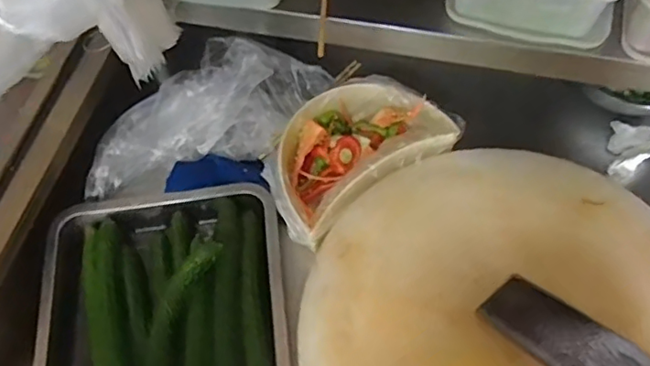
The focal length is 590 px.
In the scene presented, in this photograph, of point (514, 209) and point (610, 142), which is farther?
point (610, 142)

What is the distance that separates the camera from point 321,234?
2.339 ft

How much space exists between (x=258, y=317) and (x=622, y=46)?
1.685 ft

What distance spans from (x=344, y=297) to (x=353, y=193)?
0.127m

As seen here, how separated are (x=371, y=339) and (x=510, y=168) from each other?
0.279m

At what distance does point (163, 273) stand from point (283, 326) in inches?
6.77

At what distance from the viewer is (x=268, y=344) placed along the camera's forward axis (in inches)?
27.39

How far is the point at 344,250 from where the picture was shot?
27.74 inches

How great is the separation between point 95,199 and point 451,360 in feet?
1.684

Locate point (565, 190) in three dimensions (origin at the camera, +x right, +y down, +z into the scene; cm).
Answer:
(29.9, 1.0, 73.1)

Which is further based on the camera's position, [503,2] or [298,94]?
[298,94]

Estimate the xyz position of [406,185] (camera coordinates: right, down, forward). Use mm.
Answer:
(103, 3, 736)

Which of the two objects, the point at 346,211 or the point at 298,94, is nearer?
the point at 346,211

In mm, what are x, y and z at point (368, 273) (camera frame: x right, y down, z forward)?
(52, 107, 697)

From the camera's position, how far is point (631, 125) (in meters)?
0.827

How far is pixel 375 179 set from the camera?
0.733m

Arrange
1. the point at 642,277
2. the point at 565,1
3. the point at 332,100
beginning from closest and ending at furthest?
1. the point at 565,1
2. the point at 642,277
3. the point at 332,100

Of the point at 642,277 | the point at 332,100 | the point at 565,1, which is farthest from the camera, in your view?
the point at 332,100

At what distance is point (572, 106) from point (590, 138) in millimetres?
58

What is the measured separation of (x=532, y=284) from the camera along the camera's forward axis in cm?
68.1

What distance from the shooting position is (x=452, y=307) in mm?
677

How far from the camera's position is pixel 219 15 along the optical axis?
28.97 inches

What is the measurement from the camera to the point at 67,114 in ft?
2.633
